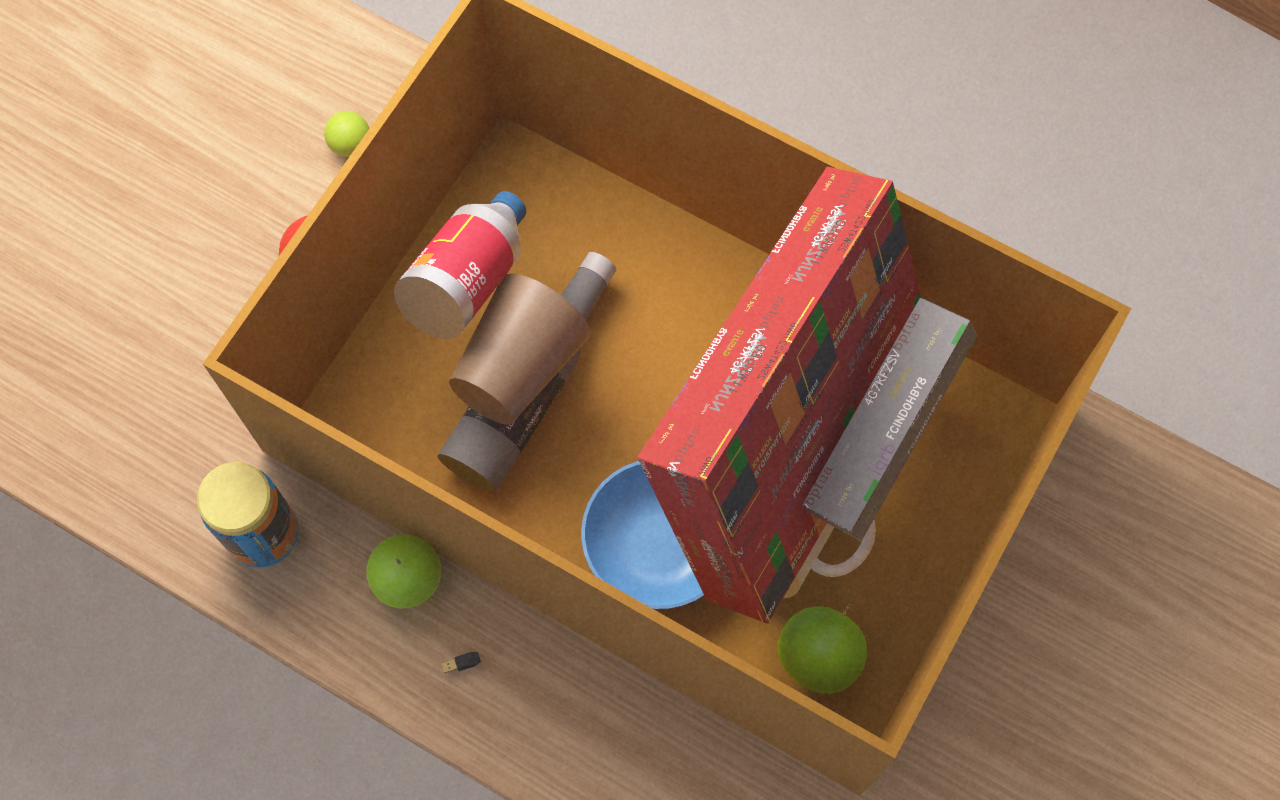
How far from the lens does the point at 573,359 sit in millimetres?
1528

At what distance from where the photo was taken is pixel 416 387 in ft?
5.13

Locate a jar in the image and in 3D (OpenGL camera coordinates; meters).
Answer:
(247,514), at (-0.318, -0.093, -1.407)

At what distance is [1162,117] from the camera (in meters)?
2.47

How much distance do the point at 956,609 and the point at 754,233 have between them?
16.42 inches

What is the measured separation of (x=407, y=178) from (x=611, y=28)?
1.08 metres

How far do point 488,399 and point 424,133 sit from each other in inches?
9.82

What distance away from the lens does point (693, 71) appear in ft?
8.21

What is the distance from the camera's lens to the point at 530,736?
4.792 feet

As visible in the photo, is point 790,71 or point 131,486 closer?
point 131,486

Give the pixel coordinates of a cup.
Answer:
(517, 348)

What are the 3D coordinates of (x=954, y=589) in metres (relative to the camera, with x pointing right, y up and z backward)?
(0.271, -0.163, -1.497)

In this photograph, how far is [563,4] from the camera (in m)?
2.54

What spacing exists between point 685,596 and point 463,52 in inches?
19.78

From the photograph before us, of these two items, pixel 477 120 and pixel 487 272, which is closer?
pixel 487 272

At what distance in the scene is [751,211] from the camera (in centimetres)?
154.5

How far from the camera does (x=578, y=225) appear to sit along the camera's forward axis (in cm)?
161.6

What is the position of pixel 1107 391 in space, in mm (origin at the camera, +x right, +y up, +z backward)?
(628, 11, -2333)
